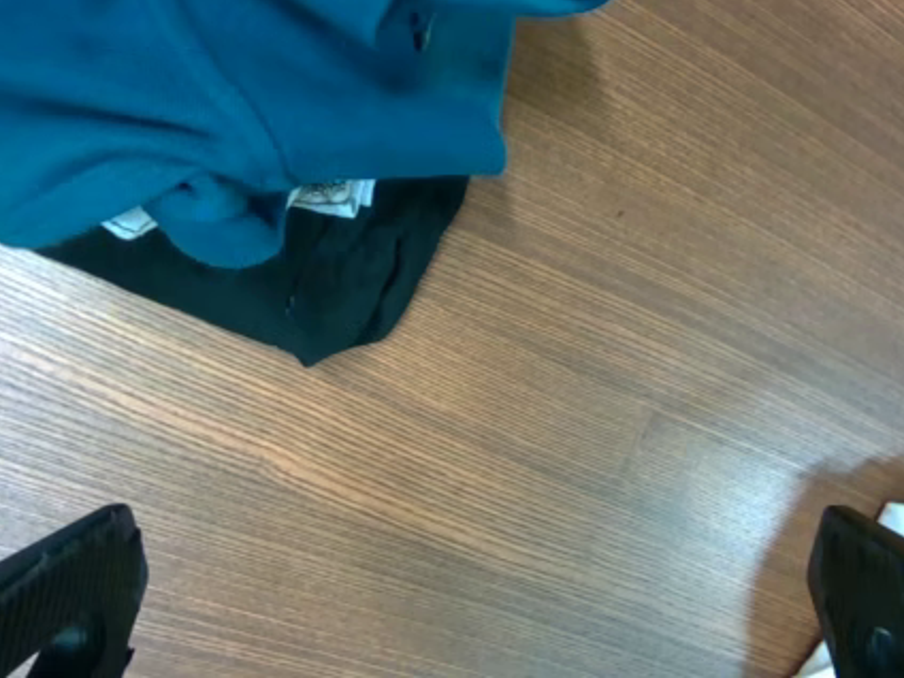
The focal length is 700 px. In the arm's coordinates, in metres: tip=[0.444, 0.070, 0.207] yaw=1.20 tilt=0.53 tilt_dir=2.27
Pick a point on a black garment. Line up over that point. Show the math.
Black garment: pixel (318, 303)
Where the gripper would land: (342, 373)
Error right in the picture ≈ -0.012 m
Error up in the picture ≈ 0.031 m
Picture right, in the arm's axes = (cos(yaw), sin(yaw)) = (cos(1.20), sin(1.20)) = (0.362, 0.932)
Picture up, in the arm's axes = (-sin(yaw), cos(yaw)) = (-0.932, 0.362)
Move = error right * picture right + error up * picture up = -0.012 * (0.362, 0.932) + 0.031 * (-0.932, 0.362) = (-0.033, 0.000) m
New position = tip + move = (0.444, 0.070) + (-0.033, 0.000) = (0.411, 0.070) m
Length of the move = sqrt((-0.033)^2 + 0.000^2) = 0.033 m
Lined up before moving (within 0.02 m)? 0.033 >= 0.02, so no
